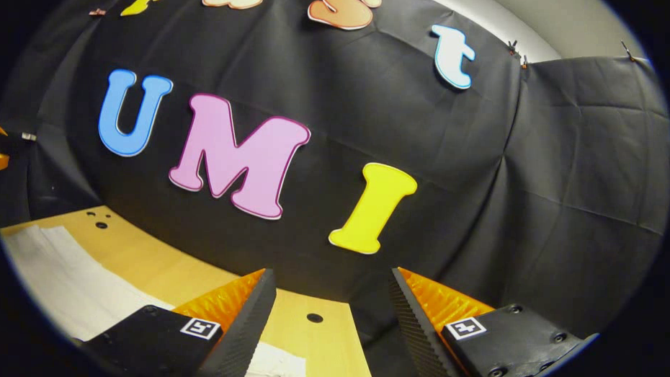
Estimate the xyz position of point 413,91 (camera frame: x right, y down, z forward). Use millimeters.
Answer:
(214, -290, 544)

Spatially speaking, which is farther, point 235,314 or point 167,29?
point 167,29

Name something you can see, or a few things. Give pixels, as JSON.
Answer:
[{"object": "trousers", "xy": [78, 287]}]

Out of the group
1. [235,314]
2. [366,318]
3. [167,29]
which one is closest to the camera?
[235,314]

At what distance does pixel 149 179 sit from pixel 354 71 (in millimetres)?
666

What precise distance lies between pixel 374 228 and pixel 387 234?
6.4 cm

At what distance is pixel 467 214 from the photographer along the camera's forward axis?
2.236 ft

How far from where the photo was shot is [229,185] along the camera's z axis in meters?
0.553

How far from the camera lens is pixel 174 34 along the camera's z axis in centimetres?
38.5

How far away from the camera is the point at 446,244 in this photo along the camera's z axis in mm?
725

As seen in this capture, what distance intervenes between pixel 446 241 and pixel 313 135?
0.595 meters

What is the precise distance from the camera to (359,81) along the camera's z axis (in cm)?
51.6

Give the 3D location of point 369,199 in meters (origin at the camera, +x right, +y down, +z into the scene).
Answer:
(0.091, 0.034, 0.612)

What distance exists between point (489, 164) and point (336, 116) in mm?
526

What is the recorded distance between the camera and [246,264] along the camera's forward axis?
0.656 m

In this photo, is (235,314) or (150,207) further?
(150,207)

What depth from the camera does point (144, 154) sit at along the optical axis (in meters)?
0.479

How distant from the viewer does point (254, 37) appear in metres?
0.451
